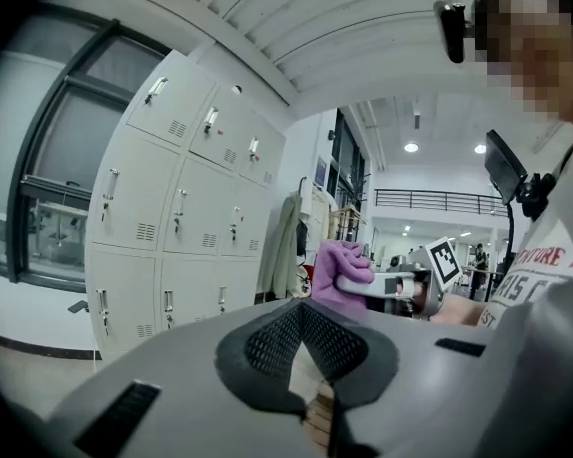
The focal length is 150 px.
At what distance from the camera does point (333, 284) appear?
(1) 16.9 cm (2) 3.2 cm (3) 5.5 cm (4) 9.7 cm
1
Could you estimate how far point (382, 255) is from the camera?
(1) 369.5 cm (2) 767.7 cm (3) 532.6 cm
3
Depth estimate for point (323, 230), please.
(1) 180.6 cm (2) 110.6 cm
1
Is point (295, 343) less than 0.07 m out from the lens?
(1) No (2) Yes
1
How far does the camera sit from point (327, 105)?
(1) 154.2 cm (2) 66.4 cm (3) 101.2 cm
1
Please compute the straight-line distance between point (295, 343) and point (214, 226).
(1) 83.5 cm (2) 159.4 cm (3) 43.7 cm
1
